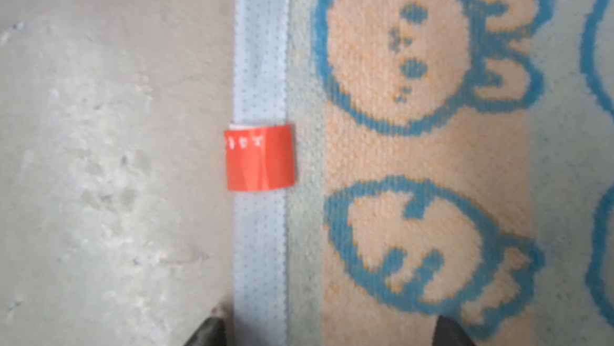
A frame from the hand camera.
**Question:** Where should a robot be, right or left of the towel at (559, 20), to push it away from the side edge of the picture it's nearest?
**Answer:** right

**Question:** Sliding the towel at (559, 20) straight sideways out of the frame, which way is the shorter trip, left or right?
**Answer:** right

